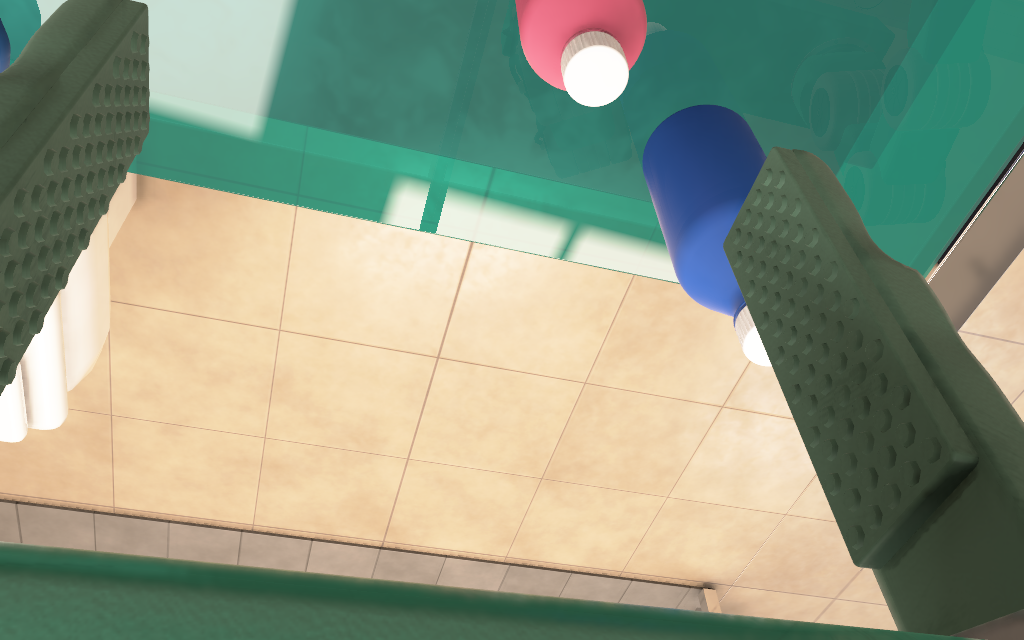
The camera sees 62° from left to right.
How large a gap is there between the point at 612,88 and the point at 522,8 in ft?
0.228

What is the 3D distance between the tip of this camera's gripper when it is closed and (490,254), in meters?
1.550

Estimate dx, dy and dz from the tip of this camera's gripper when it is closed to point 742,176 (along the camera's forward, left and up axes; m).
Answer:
(0.301, -0.127, 0.044)

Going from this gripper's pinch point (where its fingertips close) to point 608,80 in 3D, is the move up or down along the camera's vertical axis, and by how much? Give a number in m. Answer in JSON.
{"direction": "up", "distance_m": 0.072}

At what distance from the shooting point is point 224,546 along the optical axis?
223.8 centimetres

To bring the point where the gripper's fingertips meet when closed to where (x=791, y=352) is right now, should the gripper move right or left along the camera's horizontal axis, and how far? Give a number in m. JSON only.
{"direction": "right", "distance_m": 0.050}

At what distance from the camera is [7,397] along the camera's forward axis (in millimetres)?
1025

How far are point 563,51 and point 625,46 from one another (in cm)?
3.2

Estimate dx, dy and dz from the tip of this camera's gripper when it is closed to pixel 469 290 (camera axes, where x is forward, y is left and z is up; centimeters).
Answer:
(160.2, 8.0, 3.0)

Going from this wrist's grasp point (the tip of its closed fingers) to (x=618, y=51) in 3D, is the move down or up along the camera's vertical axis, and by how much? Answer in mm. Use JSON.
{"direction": "up", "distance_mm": 82}

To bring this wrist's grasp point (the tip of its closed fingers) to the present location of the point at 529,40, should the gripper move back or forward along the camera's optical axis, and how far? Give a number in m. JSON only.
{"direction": "forward", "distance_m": 0.251}

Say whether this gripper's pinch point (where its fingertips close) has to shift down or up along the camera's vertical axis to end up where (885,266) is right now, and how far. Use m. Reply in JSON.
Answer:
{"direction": "down", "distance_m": 0.023}

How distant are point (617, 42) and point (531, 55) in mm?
49

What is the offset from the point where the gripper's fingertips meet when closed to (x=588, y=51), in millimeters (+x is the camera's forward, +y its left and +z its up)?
(212, -39, 81)

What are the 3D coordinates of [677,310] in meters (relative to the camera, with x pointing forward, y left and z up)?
(1.803, -0.350, 0.020)

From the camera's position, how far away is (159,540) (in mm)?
2210

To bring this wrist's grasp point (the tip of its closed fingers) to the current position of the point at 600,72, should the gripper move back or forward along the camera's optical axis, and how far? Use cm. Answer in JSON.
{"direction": "forward", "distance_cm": 21.8}

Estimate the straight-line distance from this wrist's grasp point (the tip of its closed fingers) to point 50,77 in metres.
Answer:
0.063

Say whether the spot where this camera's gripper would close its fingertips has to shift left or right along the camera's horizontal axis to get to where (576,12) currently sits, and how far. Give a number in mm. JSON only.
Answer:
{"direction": "right", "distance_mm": 36}

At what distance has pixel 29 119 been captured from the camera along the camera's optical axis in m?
0.096
